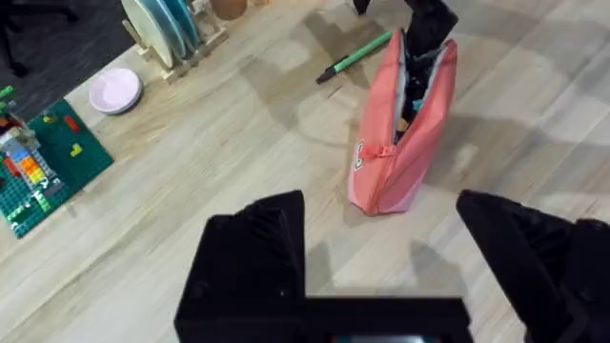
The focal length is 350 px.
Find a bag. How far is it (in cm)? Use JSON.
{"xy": [393, 157], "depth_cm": 35.9}
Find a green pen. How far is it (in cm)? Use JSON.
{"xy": [334, 68], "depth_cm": 50.8}
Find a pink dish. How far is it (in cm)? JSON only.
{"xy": [115, 90], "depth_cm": 54.1}
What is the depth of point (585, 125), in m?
0.444
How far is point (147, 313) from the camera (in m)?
0.420
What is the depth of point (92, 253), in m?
0.456
